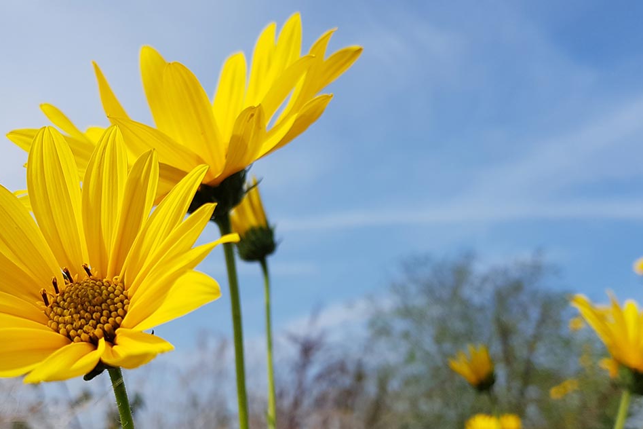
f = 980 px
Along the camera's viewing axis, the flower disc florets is 19.9 centimeters out.
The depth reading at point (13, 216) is 20.7 centimeters.
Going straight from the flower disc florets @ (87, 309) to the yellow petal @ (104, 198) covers 2.4 centimeters.
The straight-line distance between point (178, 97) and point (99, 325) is 6.0 centimeters.
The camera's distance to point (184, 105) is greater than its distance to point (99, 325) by 3.1 centimeters.
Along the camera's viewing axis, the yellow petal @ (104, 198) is 20.7 centimeters out.
